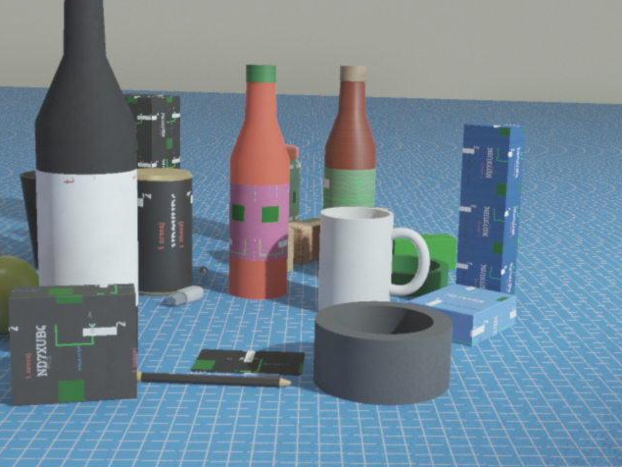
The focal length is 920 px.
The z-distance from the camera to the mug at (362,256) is 85 cm.
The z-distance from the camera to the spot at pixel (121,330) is 64 cm.
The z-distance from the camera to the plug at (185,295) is 90 cm.
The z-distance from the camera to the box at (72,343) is 64 cm.
